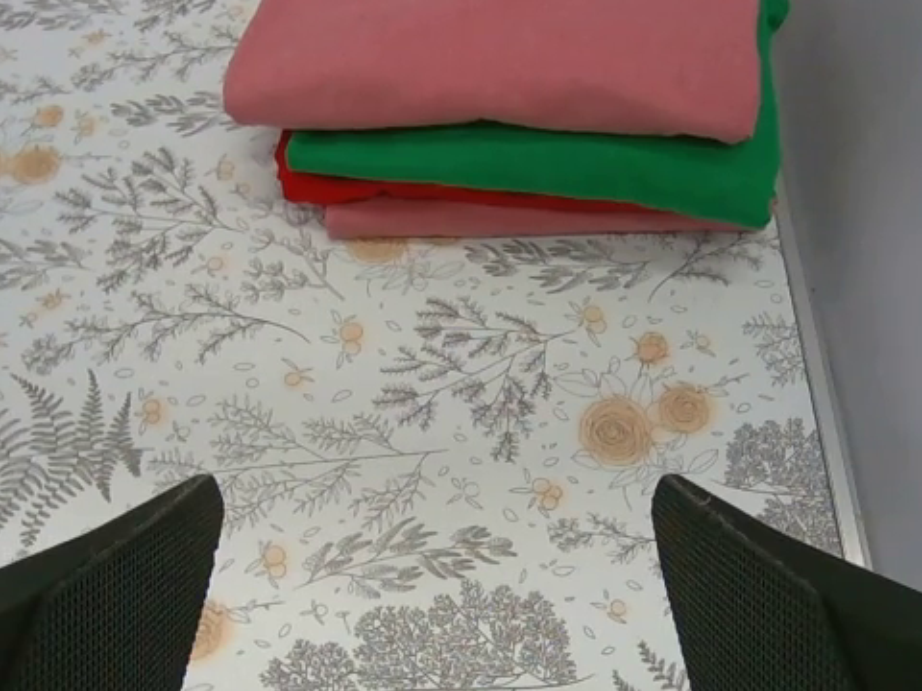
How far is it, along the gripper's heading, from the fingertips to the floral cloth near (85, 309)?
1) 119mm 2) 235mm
2

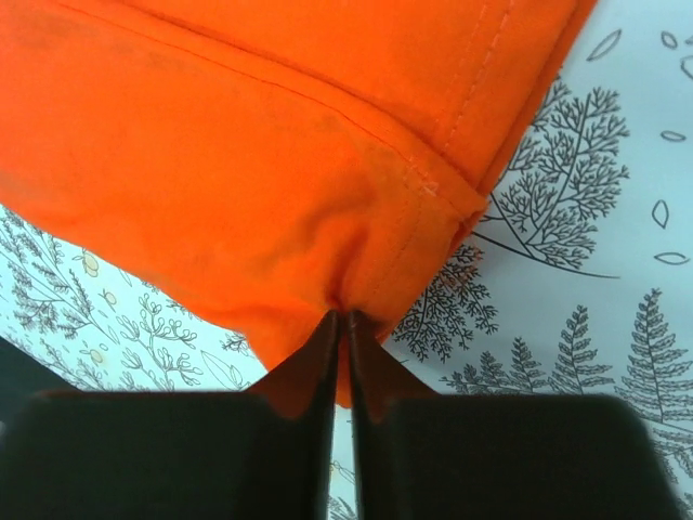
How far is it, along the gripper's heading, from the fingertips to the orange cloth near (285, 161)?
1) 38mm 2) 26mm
2

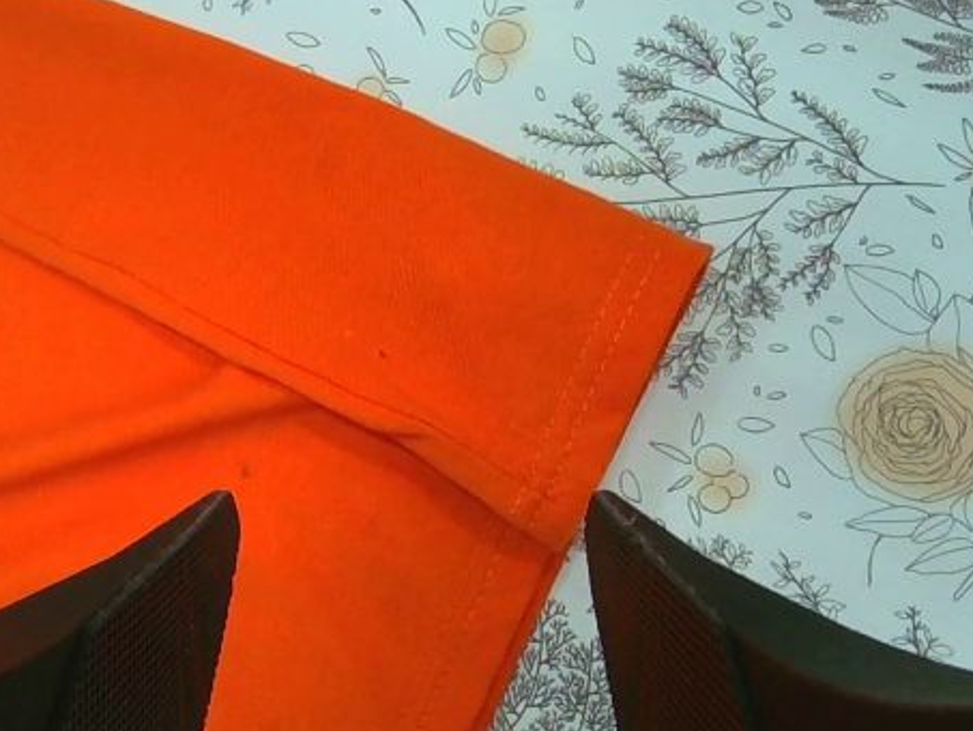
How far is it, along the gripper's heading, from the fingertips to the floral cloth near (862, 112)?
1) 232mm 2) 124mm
2

